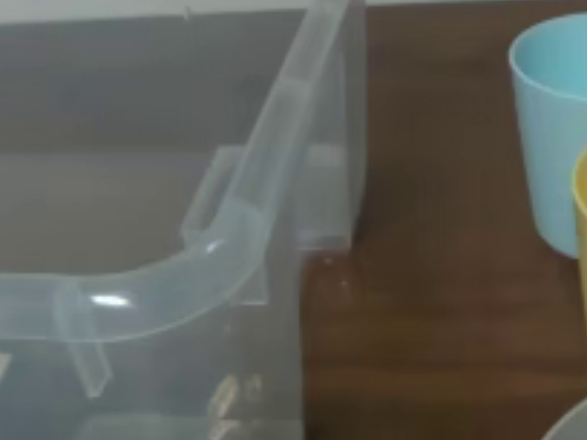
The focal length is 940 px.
Distance of the spot at (194,81) from the lens? (in centimeters) -> 45.3 centimeters.
How far is the spot at (326,432) from me, looking through this camera? (in centimeters) -> 32.2 centimeters.
From the spot at (194,81), how far is the spot at (171,156)? (in centimeters) -> 4.2 centimeters.
Is the spot at (366,271) less than 25 centimeters out from the lens? Write 1 for yes and 0 for no. -> 0
Which has the lower depth value, the spot at (237,266) or the spot at (522,389)? -> The spot at (237,266).
Please report the distance between the lens and the spot at (171,156). (in centimeters) -> 47.4 centimeters.
I want to know how far the spot at (326,432) is from the spot at (522,389). (in centimeters) -> 6.8 centimeters.
does the spot at (220,56) sit further than 20 centimeters away from the lens
Write 1 for yes and 0 for no. -> 1
